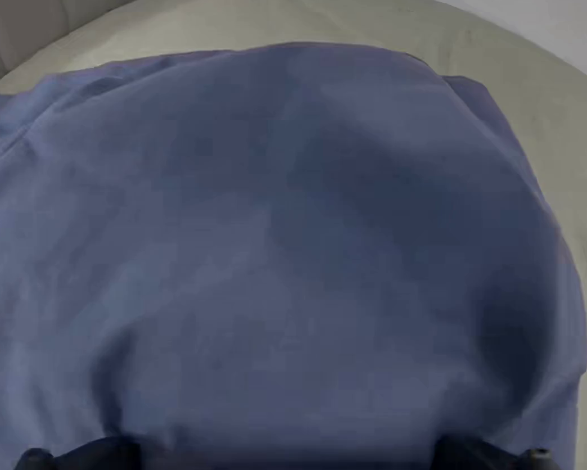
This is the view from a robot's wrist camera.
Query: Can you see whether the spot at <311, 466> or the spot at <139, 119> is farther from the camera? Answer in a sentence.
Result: Between the spot at <311, 466> and the spot at <139, 119>, the one lying at greater depth is the spot at <139, 119>.
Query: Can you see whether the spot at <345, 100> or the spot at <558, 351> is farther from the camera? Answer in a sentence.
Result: Between the spot at <345, 100> and the spot at <558, 351>, the one lying at greater depth is the spot at <345, 100>.
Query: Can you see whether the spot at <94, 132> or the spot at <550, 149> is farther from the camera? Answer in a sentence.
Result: Between the spot at <94, 132> and the spot at <550, 149>, the one lying at greater depth is the spot at <550, 149>.
